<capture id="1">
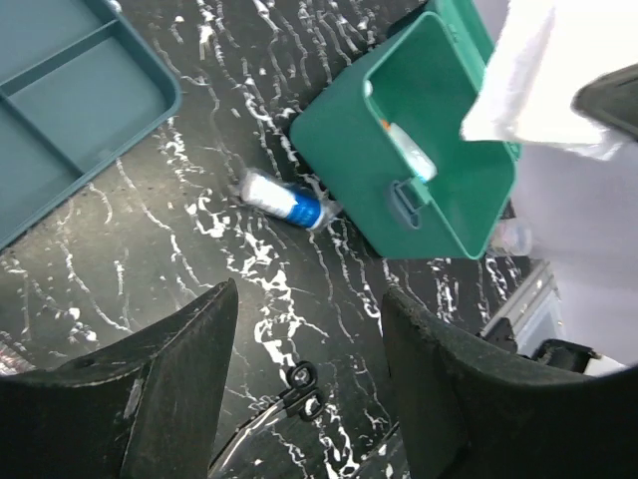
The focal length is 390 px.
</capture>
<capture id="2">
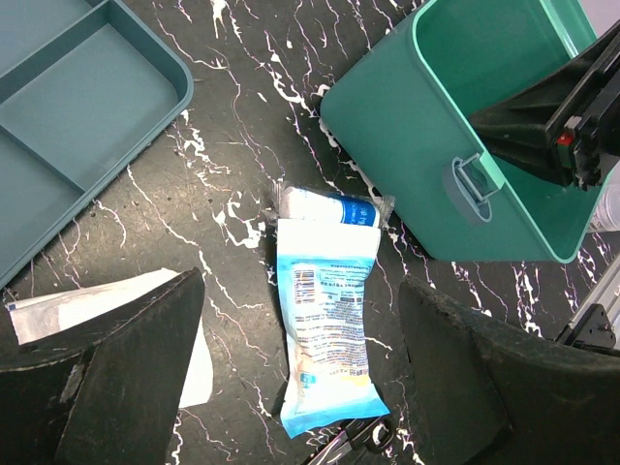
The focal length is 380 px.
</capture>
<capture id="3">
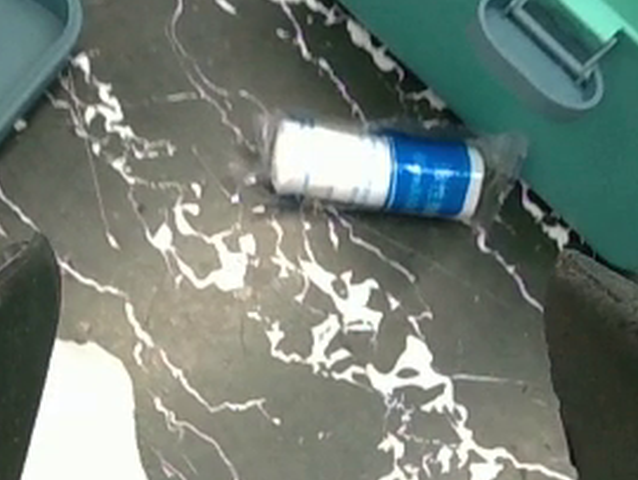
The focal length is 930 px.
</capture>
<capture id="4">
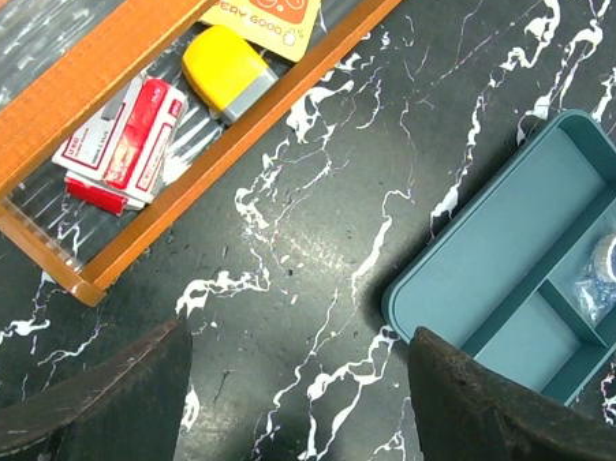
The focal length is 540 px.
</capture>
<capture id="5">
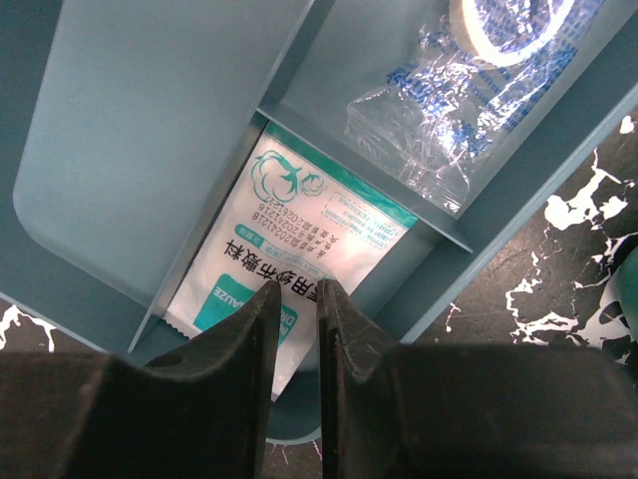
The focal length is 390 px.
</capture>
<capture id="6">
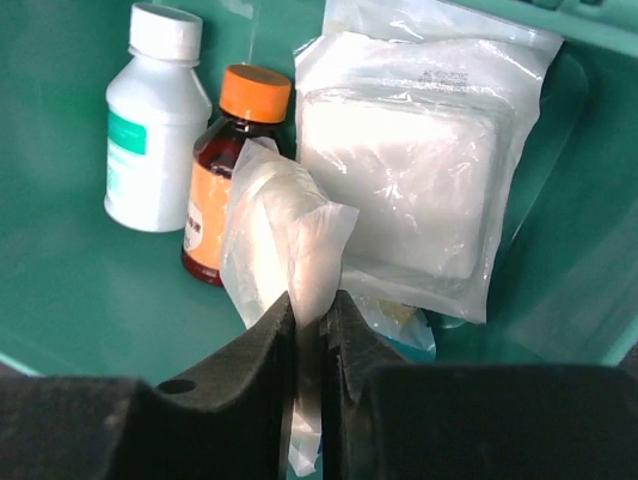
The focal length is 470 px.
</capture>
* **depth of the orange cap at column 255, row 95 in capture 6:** 19.2 cm
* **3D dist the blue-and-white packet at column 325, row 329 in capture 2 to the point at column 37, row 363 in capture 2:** 24.8 cm
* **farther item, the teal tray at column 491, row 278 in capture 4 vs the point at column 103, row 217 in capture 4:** the teal tray at column 491, row 278 in capture 4
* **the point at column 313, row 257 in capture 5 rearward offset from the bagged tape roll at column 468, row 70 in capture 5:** 2.8 cm
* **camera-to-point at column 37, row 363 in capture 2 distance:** 6.4 cm
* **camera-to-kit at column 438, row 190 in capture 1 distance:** 52.3 cm
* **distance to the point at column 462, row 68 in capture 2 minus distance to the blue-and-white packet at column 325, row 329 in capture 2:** 7.5 cm
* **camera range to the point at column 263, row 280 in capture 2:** 30.0 cm
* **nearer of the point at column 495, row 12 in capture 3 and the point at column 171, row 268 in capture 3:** the point at column 495, row 12 in capture 3
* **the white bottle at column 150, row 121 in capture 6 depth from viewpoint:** 20.5 cm
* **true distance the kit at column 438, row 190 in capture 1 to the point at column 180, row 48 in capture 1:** 35.3 cm
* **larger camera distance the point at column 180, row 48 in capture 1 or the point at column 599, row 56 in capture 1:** the point at column 180, row 48 in capture 1
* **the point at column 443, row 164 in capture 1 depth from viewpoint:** 51.9 cm
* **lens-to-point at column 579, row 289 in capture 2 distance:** 51.7 cm
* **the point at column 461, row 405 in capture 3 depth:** 37.7 cm
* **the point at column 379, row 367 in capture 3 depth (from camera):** 37.4 cm
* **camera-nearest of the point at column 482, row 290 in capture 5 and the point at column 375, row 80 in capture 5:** the point at column 375, row 80 in capture 5
